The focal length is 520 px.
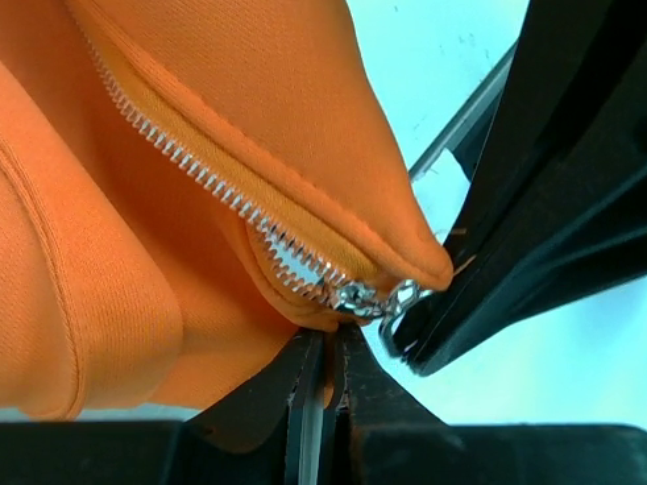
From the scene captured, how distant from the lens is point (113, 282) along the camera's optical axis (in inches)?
5.20

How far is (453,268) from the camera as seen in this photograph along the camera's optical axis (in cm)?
13.3

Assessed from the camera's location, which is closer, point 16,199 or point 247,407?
point 247,407

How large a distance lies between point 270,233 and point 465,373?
0.231 meters

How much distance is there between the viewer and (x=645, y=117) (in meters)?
0.100

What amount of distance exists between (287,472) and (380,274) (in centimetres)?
6.5

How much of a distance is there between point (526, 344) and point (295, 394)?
31.7 cm

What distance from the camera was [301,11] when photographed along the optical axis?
12.4 centimetres

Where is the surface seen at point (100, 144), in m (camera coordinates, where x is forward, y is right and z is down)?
(0.150, -0.063, -0.027)

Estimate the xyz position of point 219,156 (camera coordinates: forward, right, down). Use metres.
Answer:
(0.123, -0.024, -0.020)

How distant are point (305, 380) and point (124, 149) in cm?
9.0

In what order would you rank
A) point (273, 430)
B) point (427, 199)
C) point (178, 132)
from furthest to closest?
point (427, 199) > point (178, 132) > point (273, 430)

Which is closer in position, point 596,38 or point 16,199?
point 596,38

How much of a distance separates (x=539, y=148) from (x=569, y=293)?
0.155 ft

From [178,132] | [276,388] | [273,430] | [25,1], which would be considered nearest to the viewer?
[273,430]

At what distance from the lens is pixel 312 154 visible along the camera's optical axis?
0.125 metres

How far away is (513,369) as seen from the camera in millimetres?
351

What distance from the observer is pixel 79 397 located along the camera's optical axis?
0.437 ft

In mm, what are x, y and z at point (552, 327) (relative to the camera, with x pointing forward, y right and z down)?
(392, 180, 67)

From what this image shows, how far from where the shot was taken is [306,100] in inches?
4.89

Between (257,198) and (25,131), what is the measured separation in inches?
2.39

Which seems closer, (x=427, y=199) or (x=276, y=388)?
(x=276, y=388)

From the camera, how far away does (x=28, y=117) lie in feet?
0.438
